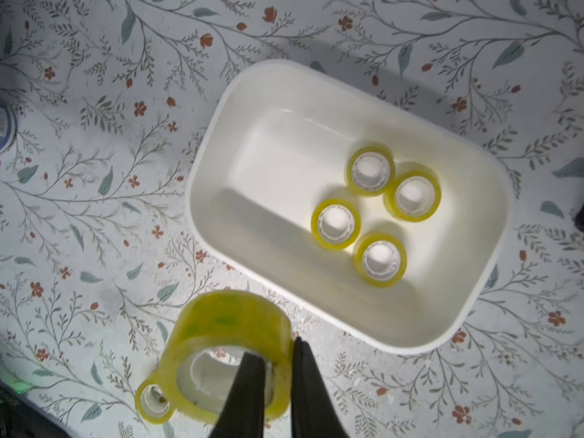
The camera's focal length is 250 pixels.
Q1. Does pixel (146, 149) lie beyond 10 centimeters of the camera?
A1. Yes.

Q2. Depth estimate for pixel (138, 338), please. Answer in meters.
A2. Its depth is about 0.288 meters.

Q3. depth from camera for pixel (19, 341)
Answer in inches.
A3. Depth: 11.9 inches.

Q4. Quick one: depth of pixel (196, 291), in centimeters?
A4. It's about 27.9 centimeters away.

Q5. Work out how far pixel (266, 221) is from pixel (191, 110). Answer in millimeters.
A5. Somewhere around 144 millimeters.

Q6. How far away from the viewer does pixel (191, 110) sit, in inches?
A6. Maybe 10.6 inches.

